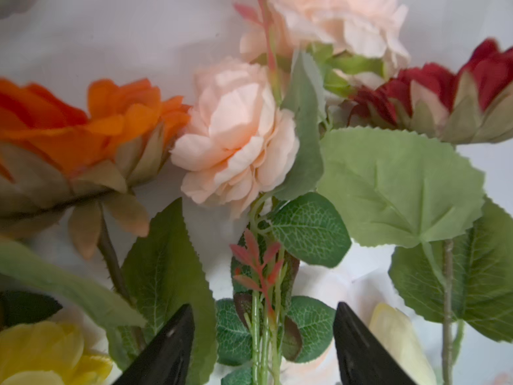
Moving the bare stem located at (x=447, y=337) only sideways to close the gap with the orange flower located at (x=54, y=134), does it go right or left? left
If the image were rotated 90 degrees counterclockwise, would the orange flower located at (x=54, y=134) be above or below the green stem located at (x=461, y=322)? below
If you slide a sheet of paper down over the printed photo from its top edge, which of the orange flower located at (x=54, y=134) or the bare stem located at (x=447, y=337) gets hidden first? the orange flower
Does the green stem located at (x=461, y=322) come before or after the image centre in a left-to-right scan? after
Cropping slivers off the image's lower edge, which object is lost sooner, the bare stem located at (x=447, y=337) or the orange flower located at (x=54, y=134)? the bare stem
